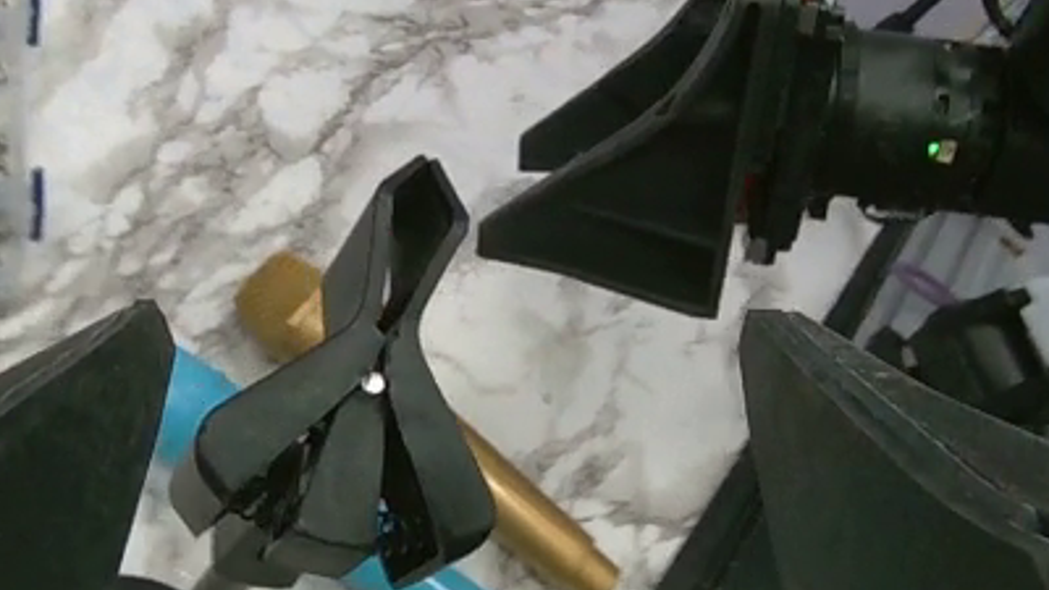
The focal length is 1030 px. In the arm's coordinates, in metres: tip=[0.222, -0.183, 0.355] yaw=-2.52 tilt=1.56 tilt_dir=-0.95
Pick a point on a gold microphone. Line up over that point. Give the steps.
Gold microphone: pixel (279, 300)
Spot straight below the gripper: (378, 435)
Offset right in the picture ≈ 0.028 m (as if seen from straight overhead; perspective puts the point's pixel left of the landing spot)
Offset up in the picture ≈ 0.193 m
Picture right, in the arm's axes = (cos(yaw), sin(yaw)) = (cos(-2.52), sin(-2.52)) = (-0.813, -0.582)
Picture up, in the arm's axes = (-sin(yaw), cos(yaw)) = (0.582, -0.813)
Move = offset right * picture right + offset up * picture up = 0.028 * (-0.813, -0.582) + 0.193 * (0.582, -0.813) = (0.090, -0.173) m
Target = tip + move = (0.222, -0.183) + (0.090, -0.173) = (0.312, -0.356) m
Length of the move = sqrt(0.090^2 + (-0.173)^2) = 0.195 m
Lined up to begin with (within 0.02 m)? 0.195 >= 0.02, so no
